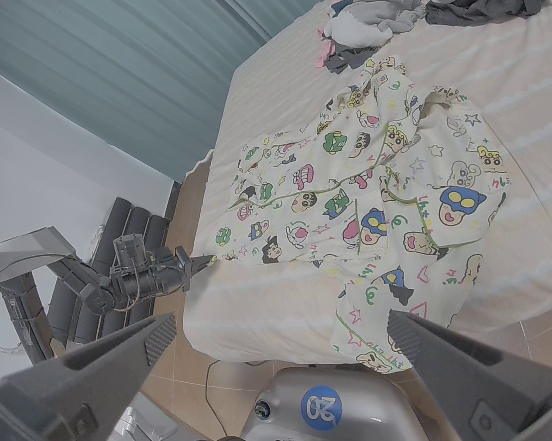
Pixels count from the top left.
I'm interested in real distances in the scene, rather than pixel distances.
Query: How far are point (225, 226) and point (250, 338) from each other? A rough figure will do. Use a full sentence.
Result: Going straight from point (225, 226) to point (250, 338) covers 10 inches.
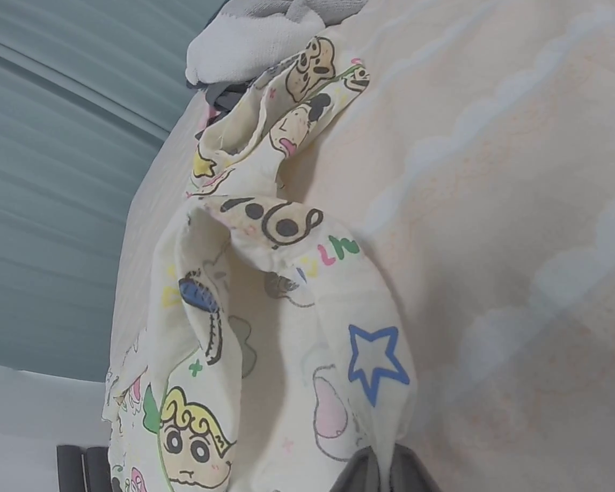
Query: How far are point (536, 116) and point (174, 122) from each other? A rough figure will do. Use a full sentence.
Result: Going straight from point (536, 116) to point (174, 122) covers 55 inches.
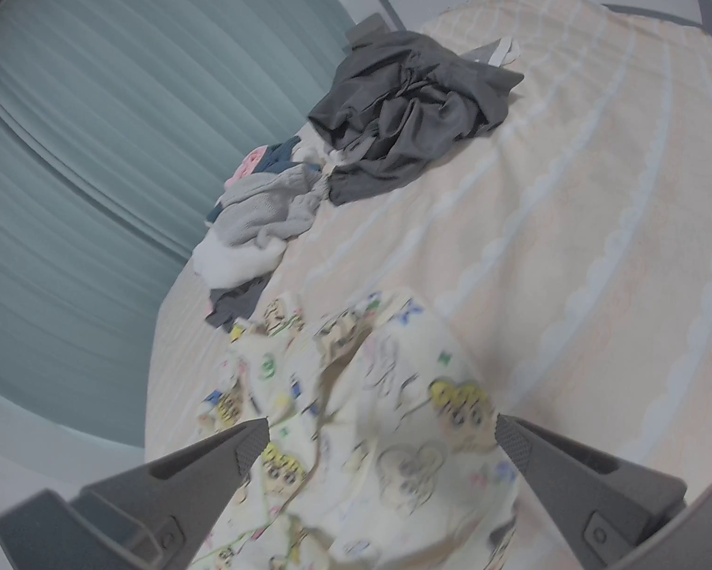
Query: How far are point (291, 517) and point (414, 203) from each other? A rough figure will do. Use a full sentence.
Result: Going straight from point (291, 517) to point (414, 203) covers 12 inches.
